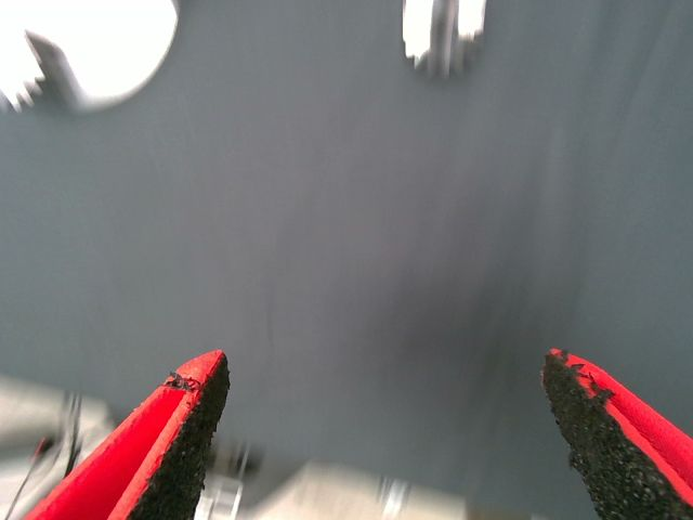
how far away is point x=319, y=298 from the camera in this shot ~27 cm
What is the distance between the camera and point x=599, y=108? ~23 cm
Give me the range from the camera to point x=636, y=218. ~24 cm
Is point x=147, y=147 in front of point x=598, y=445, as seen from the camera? no
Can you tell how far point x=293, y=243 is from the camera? ~26 cm
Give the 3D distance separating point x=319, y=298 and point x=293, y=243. ~4 cm
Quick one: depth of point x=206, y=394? ~8 cm
